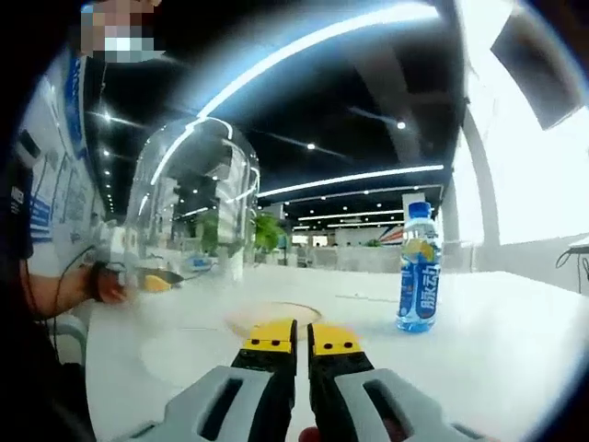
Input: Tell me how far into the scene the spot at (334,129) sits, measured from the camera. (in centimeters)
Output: Roughly 293 cm
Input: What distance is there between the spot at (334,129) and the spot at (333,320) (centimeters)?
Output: Roughly 319 cm
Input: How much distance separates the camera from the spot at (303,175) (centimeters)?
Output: Roughly 440 cm
